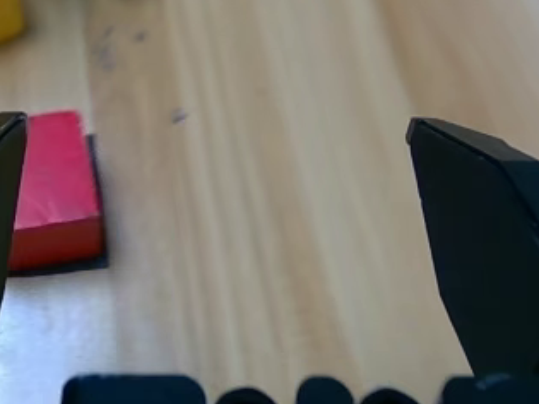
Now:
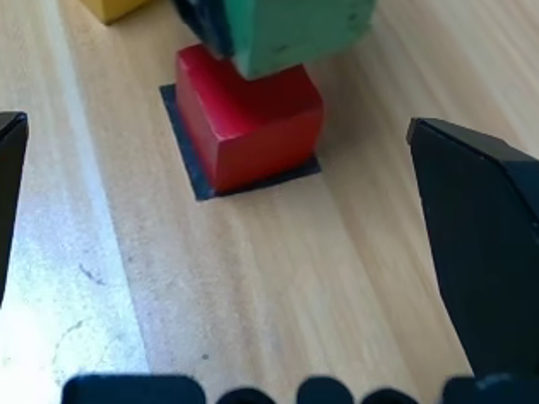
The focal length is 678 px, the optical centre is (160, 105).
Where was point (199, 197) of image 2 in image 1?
out of view
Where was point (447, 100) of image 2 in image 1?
[253, 206]
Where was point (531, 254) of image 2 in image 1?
on the gripper
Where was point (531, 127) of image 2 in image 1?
[326, 250]
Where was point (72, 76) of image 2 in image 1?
out of view
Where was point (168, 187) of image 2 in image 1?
out of view
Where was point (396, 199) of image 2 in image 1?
[172, 304]
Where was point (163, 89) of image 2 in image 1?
out of view
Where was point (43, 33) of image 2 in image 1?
out of view
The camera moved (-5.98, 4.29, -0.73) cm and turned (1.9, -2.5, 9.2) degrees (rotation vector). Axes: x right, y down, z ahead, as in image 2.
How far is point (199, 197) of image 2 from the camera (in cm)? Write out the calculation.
Match in image 1: out of view, so can't triangulate
Depth by eye ≈ 25.1 cm
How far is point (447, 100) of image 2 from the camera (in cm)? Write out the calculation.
Match in image 1: (253, 206)
Lens distortion: small
With the camera's turn undone = (253, 206) rotated by (-1.9, 2.5, -9.2) degrees = (301, 211)
Parallax in x = 301 - 447 = -146 px
Pixels from centre = 301 - 160 = 141 px
Depth = (focal length × move right - pixels from centre × move ahead) / parallax = (678 × (-5.98) - 141 × (-0.73)) / (-146) = (-4054.44 - (-102.93)) / (-146) = -3951.51 / (-146) = 27.1 cm
